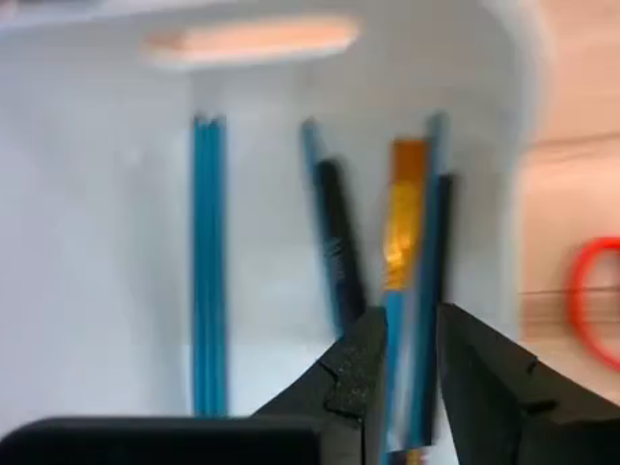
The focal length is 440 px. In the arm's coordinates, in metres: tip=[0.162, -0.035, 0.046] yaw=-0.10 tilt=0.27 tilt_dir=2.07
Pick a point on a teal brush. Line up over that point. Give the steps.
Teal brush: at (426, 270)
Spot straight below the gripper: (421, 276)
Offset right in the image ≈ 0.002 m
Offset up in the image ≈ 0.002 m
Image right, in the arm's axes = (cos(yaw), sin(yaw)) = (cos(-0.10), sin(-0.10)) = (0.995, -0.100)
Image up, in the arm's axes = (-sin(yaw), cos(yaw)) = (0.100, 0.995)
Move = offset right × image right + offset up × image up = 0.002 × (0.995, -0.100) + 0.002 × (0.100, 0.995) = (0.002, 0.002) m
New position = tip + move = (0.162, -0.035) + (0.002, 0.002) = (0.164, -0.033) m
Length of the move = √(0.002² + 0.002²) = 0.003 m
Lined up before the move (within 0.02 m)? 0.003 < 0.02, so yes
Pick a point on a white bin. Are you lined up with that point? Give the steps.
White bin: at (72, 202)
Spot straight below the gripper: (421, 276)
Offset right in the image ≈ -0.123 m
Offset up in the image ≈ 0.030 m
Image right, in the arm's axes = (cos(yaw), sin(yaw)) = (cos(-0.10), sin(-0.10)) = (0.995, -0.100)
Image up, in the arm's axes = (-sin(yaw), cos(yaw)) = (0.100, 0.995)
Move = offset right × image right + offset up × image up = -0.123 × (0.995, -0.100) + 0.030 × (0.100, 0.995) = (-0.119, 0.042) m
New position = tip + move = (0.162, -0.035) + (-0.119, 0.042) = (0.043, 0.007) m
Length of the move = √((-0.119)² + 0.042²) = 0.126 m
Lined up (within 0.02 m)? 0.126 ≥ 0.02, so no
